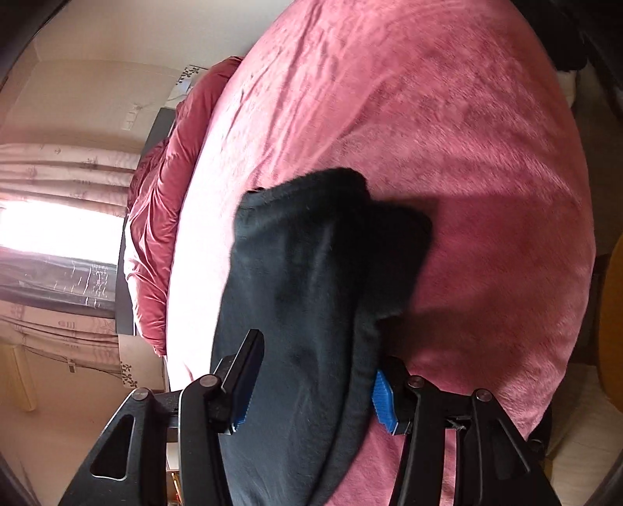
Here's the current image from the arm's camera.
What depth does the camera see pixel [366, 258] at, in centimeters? 11.4 cm
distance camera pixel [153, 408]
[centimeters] 6.0 cm
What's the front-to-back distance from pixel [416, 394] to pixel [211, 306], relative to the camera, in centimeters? 31.6 cm
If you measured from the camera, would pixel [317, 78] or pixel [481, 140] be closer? pixel [481, 140]
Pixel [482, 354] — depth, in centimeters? 7.9 cm
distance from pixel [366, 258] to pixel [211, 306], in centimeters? 33.9 cm
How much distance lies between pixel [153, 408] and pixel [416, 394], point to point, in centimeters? 9.1 cm
